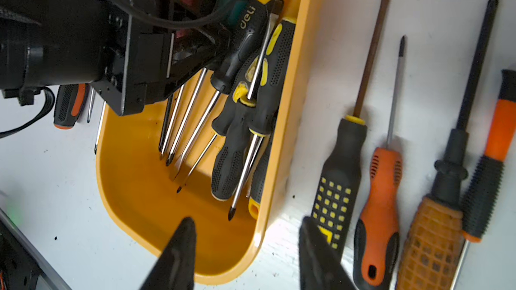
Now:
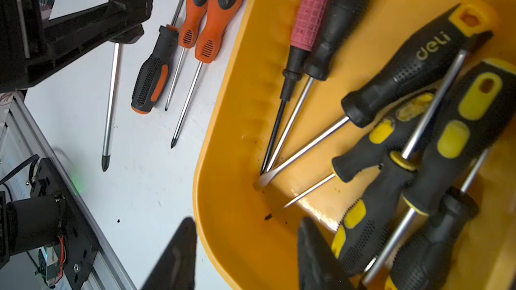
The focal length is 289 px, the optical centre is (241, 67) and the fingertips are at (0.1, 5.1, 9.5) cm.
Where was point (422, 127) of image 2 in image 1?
[256, 74]
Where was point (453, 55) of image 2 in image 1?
[263, 21]
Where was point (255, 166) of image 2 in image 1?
[157, 144]
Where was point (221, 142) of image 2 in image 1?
[120, 126]
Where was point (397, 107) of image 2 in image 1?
[245, 72]
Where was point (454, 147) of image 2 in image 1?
[267, 80]
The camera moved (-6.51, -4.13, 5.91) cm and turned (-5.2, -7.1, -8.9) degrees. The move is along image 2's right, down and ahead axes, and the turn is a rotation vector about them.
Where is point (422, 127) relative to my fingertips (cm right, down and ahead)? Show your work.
Same point in image 1: (256, 74)
Lens distortion: small
Corrected for the turn = (256, 74) rotated by (5.2, 7.1, 8.9) degrees = (293, 53)
Parallax in x = 293 - 422 = -129 px
Pixels from centre = 293 - 241 = 52 px
Depth = (focal length * move right - pixels from centre * move ahead) / parallax = (289 * (-6.51) - 52 * 5.91) / (-129) = (-1881.39 - 307.32) / (-129) = -2188.71 / (-129) = 17.0 cm
Right of the camera: about 10.6 cm
Down from the camera: about 3.3 cm
Offset = (right, down, depth) - fingertips = (10.6, 3.3, 17.0) - (0.1, 5.1, 9.5) = (10.5, -1.8, 7.5) cm
Between the fingers? no
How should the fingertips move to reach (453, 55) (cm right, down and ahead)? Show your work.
Same point in image 1: (263, 21)
Lens distortion: small
Corrected for the turn = (263, 21) rotated by (5.2, 7.1, 8.9) degrees = (309, 0)
Parallax in x = 309 - 453 = -144 px
Pixels from centre = 309 - 241 = 68 px
Depth = (focal length * move right - pixels from centre * move ahead) / parallax = (289 * (-6.51) - 68 * 5.91) / (-144) = (-1881.39 - 401.88) / (-144) = -2283.27 / (-144) = 15.9 cm
Right of the camera = (x - centre x) * depth / focal length = (453 - 241) * 15.9 / 289 = 11.7 cm
Down from the camera = (y - centre y) * depth / focal length = (55 - 67) * 15.9 / 289 = -0.7 cm
Offset = (right, down, depth) - fingertips = (11.7, -0.7, 15.9) - (0.1, 5.1, 9.5) = (11.6, -5.8, 6.4) cm
Between the fingers? no
